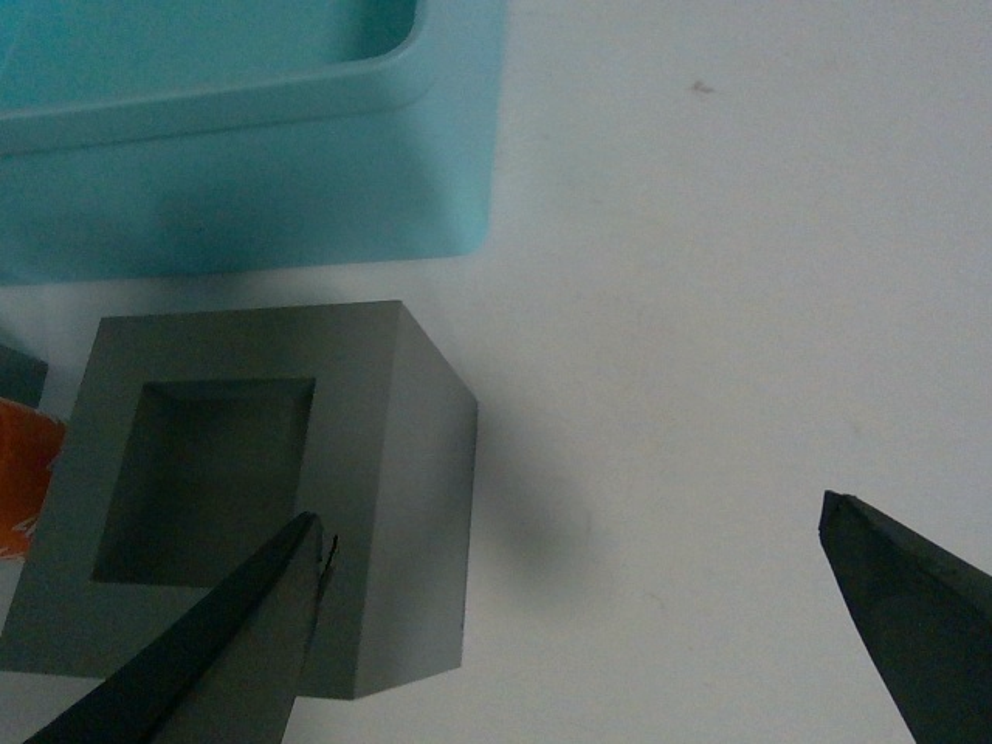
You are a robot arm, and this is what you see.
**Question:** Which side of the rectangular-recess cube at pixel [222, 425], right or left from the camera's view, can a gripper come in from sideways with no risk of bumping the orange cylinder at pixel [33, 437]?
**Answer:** right

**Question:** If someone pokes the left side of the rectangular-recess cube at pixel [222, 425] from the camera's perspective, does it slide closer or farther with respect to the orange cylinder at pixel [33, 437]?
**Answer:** farther

